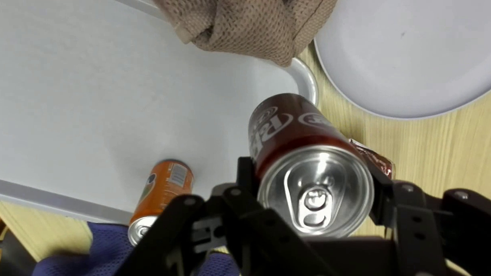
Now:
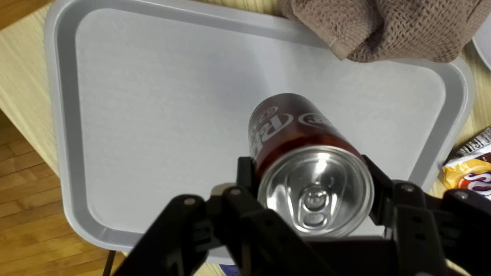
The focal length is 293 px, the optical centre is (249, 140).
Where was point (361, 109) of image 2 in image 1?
[225, 96]
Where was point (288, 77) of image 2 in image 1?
[159, 52]
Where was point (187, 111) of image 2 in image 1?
[56, 65]
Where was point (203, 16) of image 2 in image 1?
out of view
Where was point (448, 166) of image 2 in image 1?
hidden
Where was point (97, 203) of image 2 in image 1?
out of view
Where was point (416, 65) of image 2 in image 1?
[274, 65]
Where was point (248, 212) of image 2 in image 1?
on the gripper
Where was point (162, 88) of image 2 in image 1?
[30, 36]
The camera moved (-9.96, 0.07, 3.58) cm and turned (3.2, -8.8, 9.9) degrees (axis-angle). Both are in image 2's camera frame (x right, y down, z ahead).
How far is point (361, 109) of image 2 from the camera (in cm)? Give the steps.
In image 1: (225, 96)
Lens distortion: small
Without the rotation = (225, 96) rotated by (-3.2, 8.8, -9.9) degrees = (264, 114)
Parallax in x = 264 − 361 = -97 px
Pixels from centre = 264 − 249 = 15 px
Depth = (focal length × move right − pixels from centre × move ahead) / parallax = (293 × (-9.96) − 15 × 3.58) / (-97) = (-2918.28 − 53.7) / (-97) = -2971.98 / (-97) = 30.6 cm
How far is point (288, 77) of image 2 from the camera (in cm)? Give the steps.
In image 1: (159, 52)
Lens distortion: small
Without the rotation = (159, 52) rotated by (-3.2, 8.8, -9.9) degrees = (196, 84)
Parallax in x = 196 − 288 = -92 px
Pixels from centre = 196 − 249 = -53 px
Depth = (focal length × move right − pixels from centre × move ahead) / parallax = (293 × (-9.96) − (-53) × 3.58) / (-92) = (-2918.28 − (-189.74)) / (-92) = -2728.54 / (-92) = 29.7 cm
